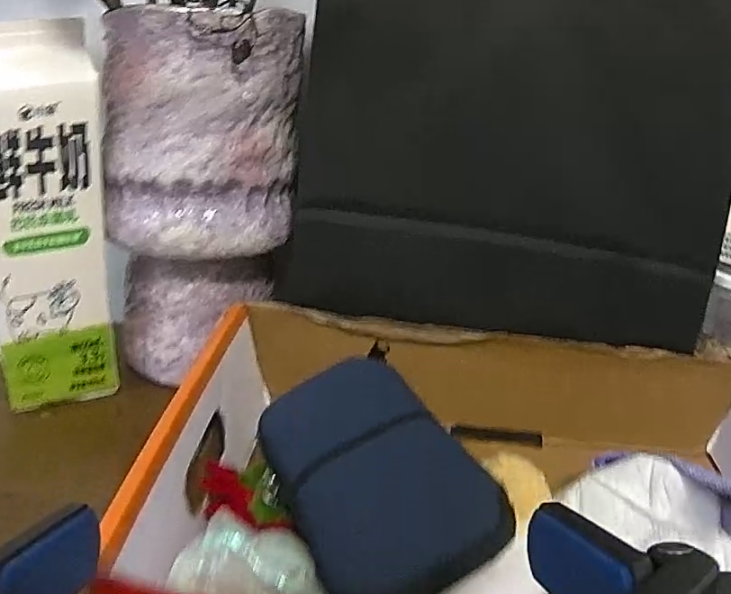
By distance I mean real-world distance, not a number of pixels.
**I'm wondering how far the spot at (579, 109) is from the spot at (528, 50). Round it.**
0.04 m

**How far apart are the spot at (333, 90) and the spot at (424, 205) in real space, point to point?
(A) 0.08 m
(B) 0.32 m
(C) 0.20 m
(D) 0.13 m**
A

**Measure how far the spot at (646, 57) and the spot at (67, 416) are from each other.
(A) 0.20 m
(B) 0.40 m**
B

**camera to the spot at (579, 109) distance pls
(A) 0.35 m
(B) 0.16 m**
A

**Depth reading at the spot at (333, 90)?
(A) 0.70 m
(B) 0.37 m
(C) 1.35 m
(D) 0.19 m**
B

